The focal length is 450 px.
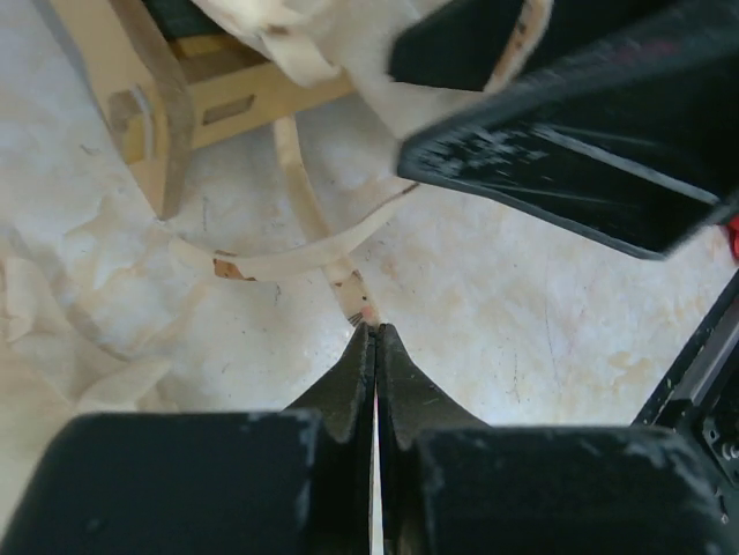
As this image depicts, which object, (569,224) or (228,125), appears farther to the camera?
(228,125)

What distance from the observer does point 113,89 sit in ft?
0.560

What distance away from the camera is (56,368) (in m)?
0.168

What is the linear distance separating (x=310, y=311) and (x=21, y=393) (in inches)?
5.17

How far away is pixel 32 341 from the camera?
167 millimetres

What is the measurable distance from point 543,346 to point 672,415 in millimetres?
154

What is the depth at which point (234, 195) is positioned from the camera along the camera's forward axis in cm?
24.5

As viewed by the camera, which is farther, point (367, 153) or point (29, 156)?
point (367, 153)

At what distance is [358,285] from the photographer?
155mm

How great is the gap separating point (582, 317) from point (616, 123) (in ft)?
0.896

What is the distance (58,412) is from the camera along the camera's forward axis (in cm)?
15.8

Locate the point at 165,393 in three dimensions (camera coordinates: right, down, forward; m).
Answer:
(-0.099, 0.054, 0.211)

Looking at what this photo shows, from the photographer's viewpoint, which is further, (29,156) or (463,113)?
(29,156)

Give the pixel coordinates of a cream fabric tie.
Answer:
(303, 197)

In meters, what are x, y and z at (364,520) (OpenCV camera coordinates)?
(-0.002, 0.035, 0.065)

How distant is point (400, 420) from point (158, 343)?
0.175 m

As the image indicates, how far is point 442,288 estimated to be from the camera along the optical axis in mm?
294

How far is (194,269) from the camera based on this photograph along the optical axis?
0.748 feet
